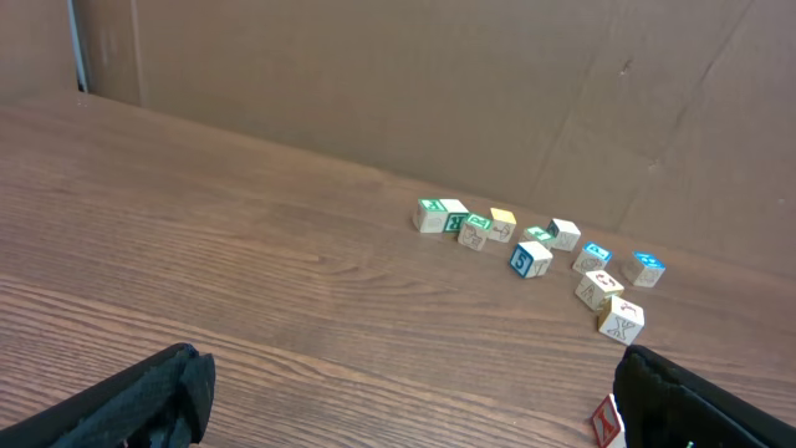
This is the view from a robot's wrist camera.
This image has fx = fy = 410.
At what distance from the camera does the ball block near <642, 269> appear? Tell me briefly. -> The ball block near <642, 269> sits about 19.3 inches away.
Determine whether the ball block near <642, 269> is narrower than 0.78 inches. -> No.
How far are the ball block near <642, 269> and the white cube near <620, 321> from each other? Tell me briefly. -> About 5.4 inches.
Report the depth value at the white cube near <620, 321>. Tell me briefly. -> I'd estimate 15.3 inches.
